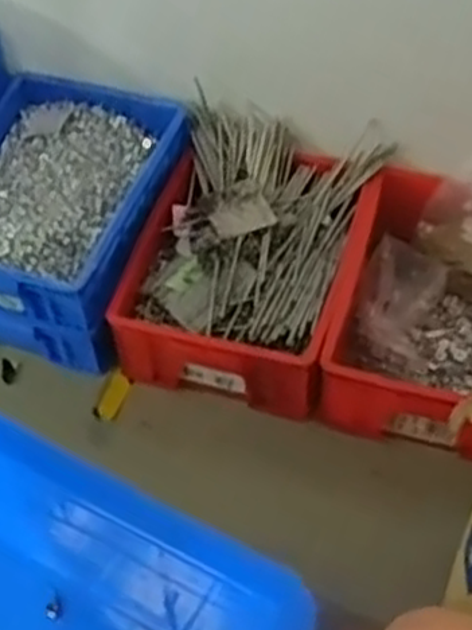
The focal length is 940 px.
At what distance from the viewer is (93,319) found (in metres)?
1.38

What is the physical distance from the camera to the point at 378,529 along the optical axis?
4.366 feet

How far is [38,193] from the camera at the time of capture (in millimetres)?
1504

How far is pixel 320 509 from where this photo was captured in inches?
53.28

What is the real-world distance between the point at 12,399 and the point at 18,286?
200 mm

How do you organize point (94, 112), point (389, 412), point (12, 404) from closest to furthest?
point (389, 412) → point (12, 404) → point (94, 112)

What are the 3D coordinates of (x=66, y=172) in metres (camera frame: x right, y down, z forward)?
(-0.278, -0.232, 1.560)

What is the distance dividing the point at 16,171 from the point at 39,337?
289mm

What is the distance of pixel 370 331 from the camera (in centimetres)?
145.7

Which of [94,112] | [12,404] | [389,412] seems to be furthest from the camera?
[94,112]

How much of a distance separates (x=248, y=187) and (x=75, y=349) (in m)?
0.37

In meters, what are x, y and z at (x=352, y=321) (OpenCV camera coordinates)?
(0.188, 0.010, 1.523)

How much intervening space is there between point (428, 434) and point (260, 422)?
248 mm

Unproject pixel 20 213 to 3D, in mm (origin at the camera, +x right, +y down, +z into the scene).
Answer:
(-334, -157, 1469)

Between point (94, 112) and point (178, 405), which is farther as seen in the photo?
point (94, 112)

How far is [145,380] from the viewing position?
4.797 ft

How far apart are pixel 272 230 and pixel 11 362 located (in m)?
0.48

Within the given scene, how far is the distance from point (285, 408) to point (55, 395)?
14.64 inches

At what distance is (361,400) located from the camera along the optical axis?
1.32 meters

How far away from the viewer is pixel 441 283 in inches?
58.68

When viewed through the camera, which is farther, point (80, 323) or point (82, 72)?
point (82, 72)

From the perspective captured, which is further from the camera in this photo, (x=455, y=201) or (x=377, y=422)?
(x=455, y=201)

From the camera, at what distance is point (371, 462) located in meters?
1.35
